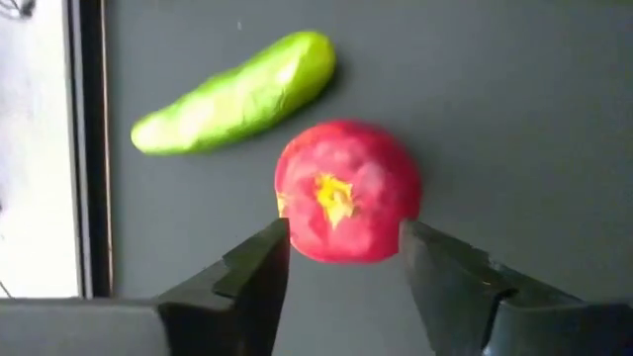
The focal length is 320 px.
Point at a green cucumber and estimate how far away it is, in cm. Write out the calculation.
Location: (237, 94)
Edges: (221, 73), (255, 134)
Apparent size = √((255 - 221)² + (134 - 73)²) = 70 px
Real size ≈ 4.4 cm
Depth = focal length × real size / apparent size = 320 × 4.4 / 70 = 20.1 cm
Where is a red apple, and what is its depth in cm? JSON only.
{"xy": [345, 193], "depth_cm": 14.4}
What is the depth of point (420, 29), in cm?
19.7
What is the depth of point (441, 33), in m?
0.19
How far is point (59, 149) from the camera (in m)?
0.31
